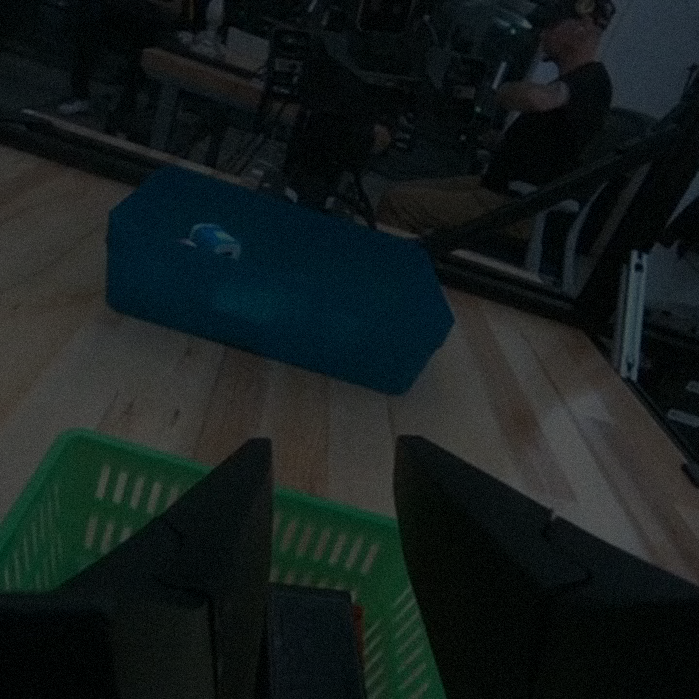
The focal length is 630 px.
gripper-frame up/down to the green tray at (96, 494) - Down 8.6 cm.
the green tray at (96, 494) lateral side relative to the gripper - Left.
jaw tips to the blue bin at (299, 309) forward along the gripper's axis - 33.8 cm.
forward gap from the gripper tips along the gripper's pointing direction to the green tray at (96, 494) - 12.5 cm.
